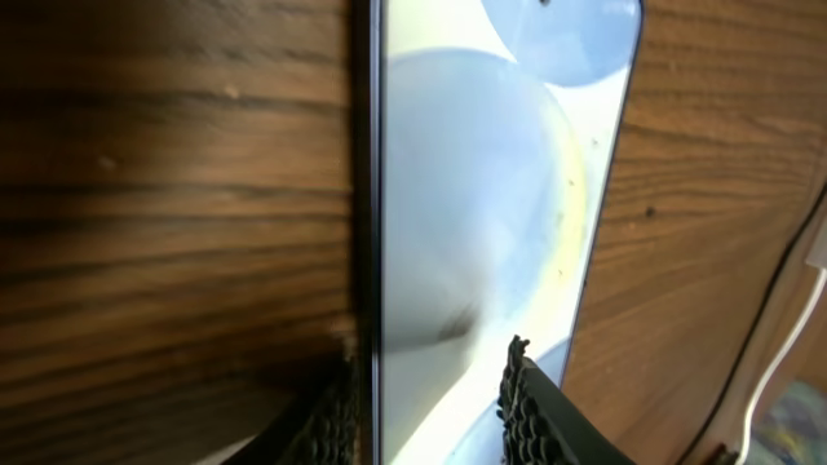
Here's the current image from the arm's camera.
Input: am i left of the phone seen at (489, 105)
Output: yes
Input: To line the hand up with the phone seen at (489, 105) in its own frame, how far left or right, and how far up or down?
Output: 0.6 inches to the right / 2.3 inches up
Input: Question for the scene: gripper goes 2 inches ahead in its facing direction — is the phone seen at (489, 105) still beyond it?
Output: no
